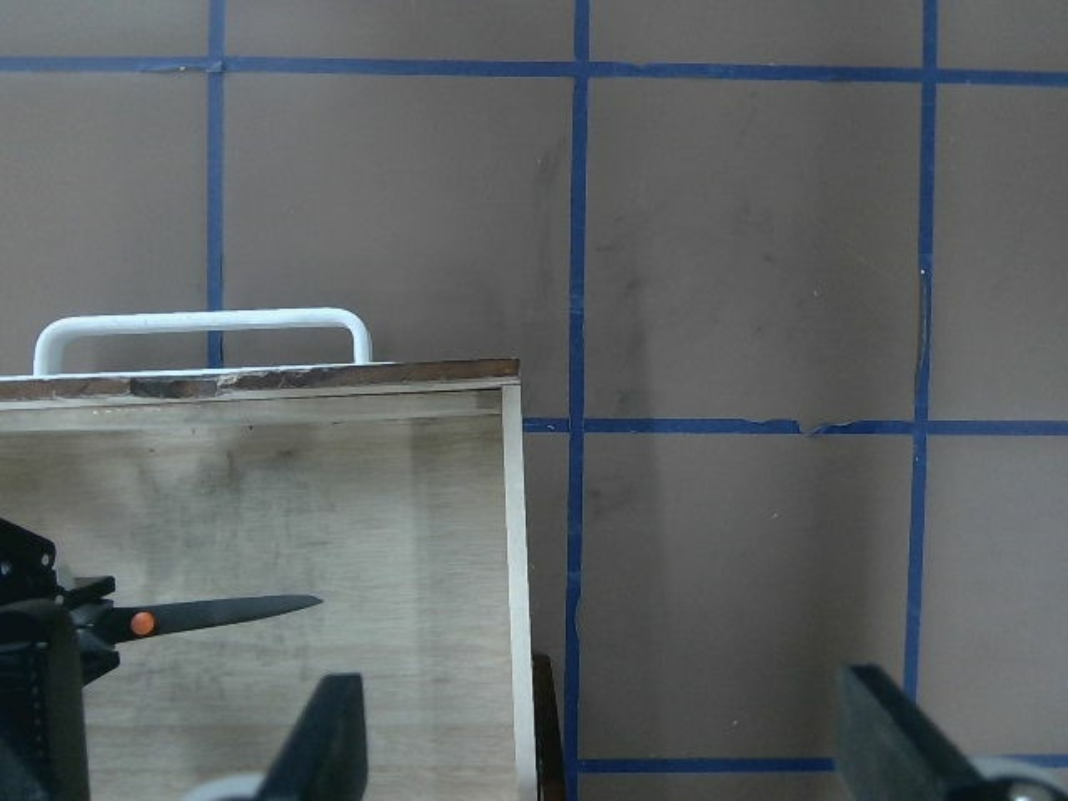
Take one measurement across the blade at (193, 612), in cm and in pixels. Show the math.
Physical size ~ 9.7 cm
Edges: (92, 629), (301, 594)
Apparent size = sqrt((301 - 92)**2 + (629 - 594)**2) = 212 px
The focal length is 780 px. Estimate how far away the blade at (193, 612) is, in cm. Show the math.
Distance from the camera = focal length * physical size / apparent size = 780 * 9.7 / 212 = 35.7 cm
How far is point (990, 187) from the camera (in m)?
0.523
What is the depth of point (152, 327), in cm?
38.4
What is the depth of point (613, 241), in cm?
51.9
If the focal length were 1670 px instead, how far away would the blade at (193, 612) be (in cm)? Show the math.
Distance from the camera = focal length * physical size / apparent size = 1670 * 9.7 / 212 = 76.4 cm
